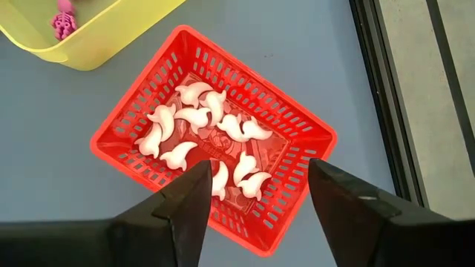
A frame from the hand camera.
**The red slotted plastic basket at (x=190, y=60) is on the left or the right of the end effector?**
left

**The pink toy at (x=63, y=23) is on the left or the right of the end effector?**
left

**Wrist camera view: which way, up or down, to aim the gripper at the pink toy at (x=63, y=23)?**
up

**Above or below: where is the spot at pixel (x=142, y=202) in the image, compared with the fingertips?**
below

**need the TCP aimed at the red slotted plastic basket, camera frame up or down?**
up

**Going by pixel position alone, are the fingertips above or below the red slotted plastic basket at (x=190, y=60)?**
below

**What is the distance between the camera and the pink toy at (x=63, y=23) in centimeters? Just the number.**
20.4

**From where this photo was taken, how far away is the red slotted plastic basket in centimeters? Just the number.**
21.2

